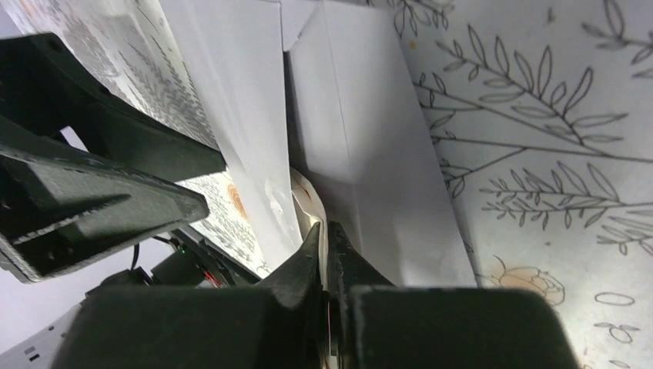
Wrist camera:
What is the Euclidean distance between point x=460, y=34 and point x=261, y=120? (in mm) 95mm.
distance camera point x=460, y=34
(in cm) 7.3cm.
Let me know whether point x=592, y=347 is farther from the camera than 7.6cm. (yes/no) Yes.
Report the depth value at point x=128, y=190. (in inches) 6.1in.
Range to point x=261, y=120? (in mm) 148mm.
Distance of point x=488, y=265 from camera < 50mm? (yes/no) No.
